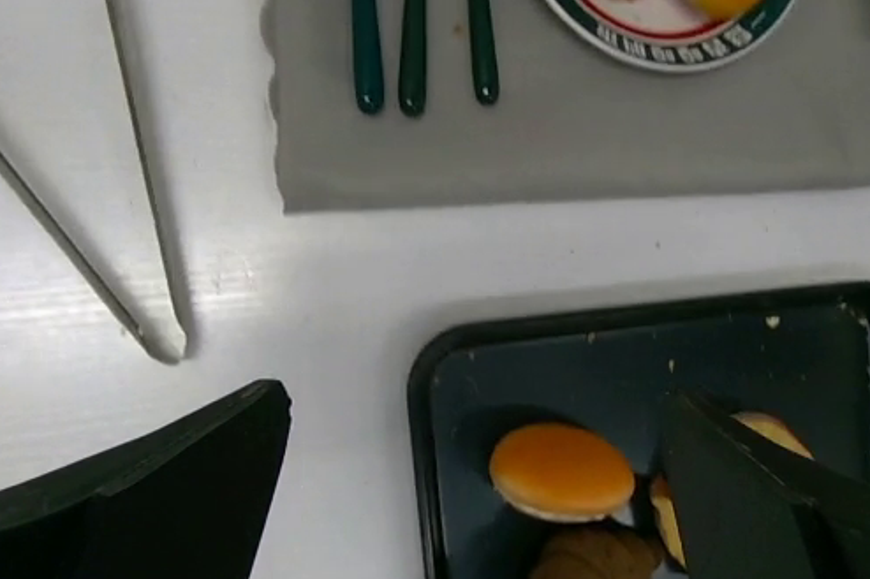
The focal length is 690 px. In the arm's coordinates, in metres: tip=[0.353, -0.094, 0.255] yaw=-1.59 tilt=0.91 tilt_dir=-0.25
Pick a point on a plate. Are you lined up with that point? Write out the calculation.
Plate: at (648, 36)
Going straight down, the gripper lands at: (360, 351)
Error right in the image ≈ 0.161 m
Error up in the image ≈ 0.185 m
Image right, in the arm's axes = (cos(yaw), sin(yaw)) = (cos(-1.59), sin(-1.59)) = (-0.019, -1.000)
Image up, in the arm's axes = (-sin(yaw), cos(yaw)) = (1.000, -0.019)
Move = error right × image right + error up × image up = 0.161 × (-0.019, -1.000) + 0.185 × (1.000, -0.019) = (0.182, -0.165) m
Goal = tip + move = (0.353, -0.094) + (0.182, -0.165) = (0.535, -0.259) m
Distance to move = √(0.182² + (-0.165)²) = 0.246 m
Lined up (within 0.02 m)? 0.246 ≥ 0.02, so no
